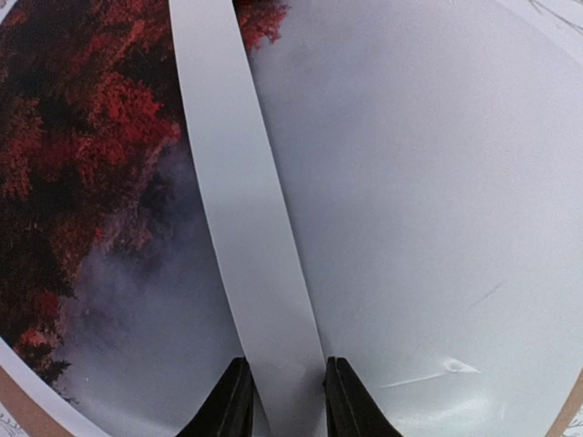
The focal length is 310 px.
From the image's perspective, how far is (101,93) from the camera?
10.8 cm

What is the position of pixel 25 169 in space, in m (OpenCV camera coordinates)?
(-0.122, -0.021, 0.108)

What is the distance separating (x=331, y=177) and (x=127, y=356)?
0.101 meters

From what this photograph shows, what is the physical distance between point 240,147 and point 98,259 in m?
0.069

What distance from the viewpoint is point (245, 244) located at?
9.8 cm

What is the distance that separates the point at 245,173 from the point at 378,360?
78 mm

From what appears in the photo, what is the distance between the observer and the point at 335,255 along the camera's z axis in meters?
0.100

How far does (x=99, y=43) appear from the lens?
0.364 feet

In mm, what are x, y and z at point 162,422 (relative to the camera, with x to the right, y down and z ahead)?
(-50, 83, 97)

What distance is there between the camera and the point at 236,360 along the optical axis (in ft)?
0.284

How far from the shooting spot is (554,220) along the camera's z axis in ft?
0.318

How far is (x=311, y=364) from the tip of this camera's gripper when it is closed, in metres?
0.008

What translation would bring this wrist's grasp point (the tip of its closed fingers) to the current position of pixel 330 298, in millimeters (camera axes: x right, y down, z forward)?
(13, -24, 5)

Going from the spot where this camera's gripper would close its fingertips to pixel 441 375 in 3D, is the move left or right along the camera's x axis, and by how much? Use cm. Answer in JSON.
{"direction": "right", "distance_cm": 5.6}

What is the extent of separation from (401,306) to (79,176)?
13.1 centimetres

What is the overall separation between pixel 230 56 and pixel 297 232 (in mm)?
70

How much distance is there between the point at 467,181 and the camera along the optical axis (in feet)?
0.327

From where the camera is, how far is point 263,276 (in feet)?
0.319

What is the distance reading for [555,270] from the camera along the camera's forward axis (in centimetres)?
9.5

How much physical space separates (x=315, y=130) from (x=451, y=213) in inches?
2.20

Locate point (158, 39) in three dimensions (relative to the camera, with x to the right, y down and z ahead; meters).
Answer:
(-0.055, -0.074, 0.109)

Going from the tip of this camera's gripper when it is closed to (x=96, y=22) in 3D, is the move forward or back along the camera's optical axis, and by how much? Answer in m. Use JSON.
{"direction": "forward", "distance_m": 0.019}
